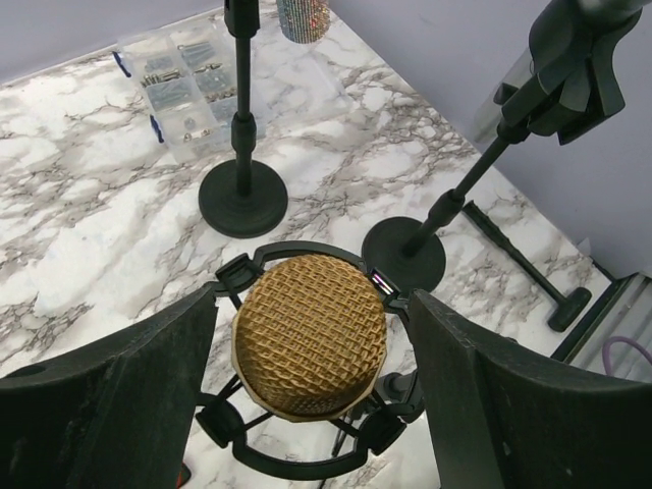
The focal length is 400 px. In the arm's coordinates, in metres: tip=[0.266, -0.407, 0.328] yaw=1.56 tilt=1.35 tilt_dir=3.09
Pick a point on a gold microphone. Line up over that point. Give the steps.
Gold microphone: at (309, 351)
Where the gripper would land: (311, 299)
Offset right in the picture ≈ -0.007 m
Offset up in the picture ≈ -0.029 m
Picture right, in the arm's axes = (cos(yaw), sin(yaw)) = (cos(1.56), sin(1.56)) = (0.011, 1.000)
Picture up, in the arm's axes = (-sin(yaw), cos(yaw)) = (-1.000, 0.011)
Move = offset right × picture right + offset up × picture up = -0.007 × (0.011, 1.000) + (-0.029) × (-1.000, 0.011) = (0.029, -0.007) m
Target = tip + move = (0.266, -0.407) + (0.029, -0.007) = (0.295, -0.414) m
Distance to move = √(0.029² + (-0.007)²) = 0.030 m
Lined up before the move (within 0.02 m)? 0.030 ≥ 0.02, so no
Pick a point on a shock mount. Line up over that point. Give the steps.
Shock mount: at (245, 273)
Where the gripper would land: (311, 299)
Offset right in the picture ≈ -0.026 m
Offset up in the picture ≈ 0.018 m
Picture right, in the arm's axes = (cos(yaw), sin(yaw)) = (cos(1.56), sin(1.56)) = (0.011, 1.000)
Picture up, in the arm's axes = (-sin(yaw), cos(yaw)) = (-1.000, 0.011)
Move = offset right × picture right + offset up × picture up = -0.026 × (0.011, 1.000) + 0.018 × (-1.000, 0.011) = (-0.018, -0.026) m
Target = tip + move = (0.266, -0.407) + (-0.018, -0.026) = (0.248, -0.433) m
Distance to move = √((-0.018)² + (-0.026)²) = 0.032 m
Lined up before the move (within 0.02 m)? 0.032 ≥ 0.02, so no
